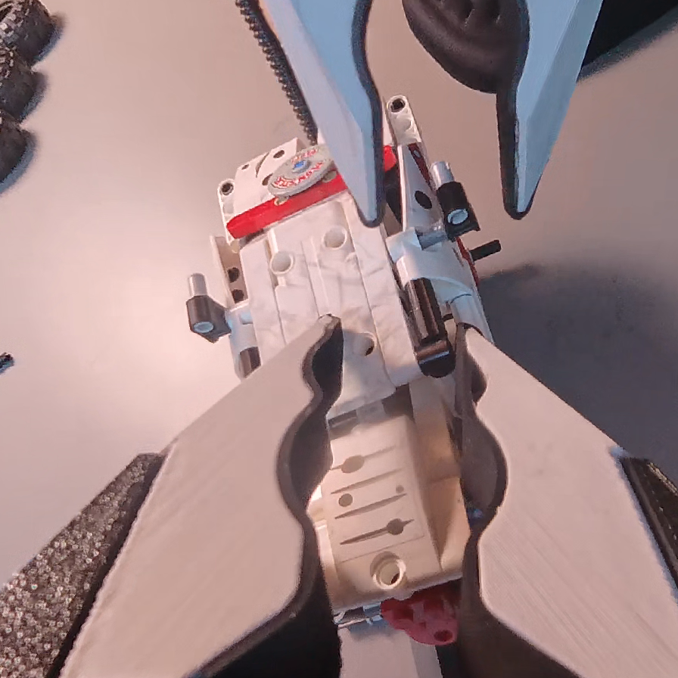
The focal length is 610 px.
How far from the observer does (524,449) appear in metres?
0.093

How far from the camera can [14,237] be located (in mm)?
401

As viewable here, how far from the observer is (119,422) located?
29.2 centimetres

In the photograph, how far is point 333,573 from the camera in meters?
0.132

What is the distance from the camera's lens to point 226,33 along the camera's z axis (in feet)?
1.314

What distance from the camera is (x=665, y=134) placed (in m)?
0.234

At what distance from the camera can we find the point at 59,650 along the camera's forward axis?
0.067 meters

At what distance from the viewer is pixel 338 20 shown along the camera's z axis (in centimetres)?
13.0

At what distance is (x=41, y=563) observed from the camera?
79mm
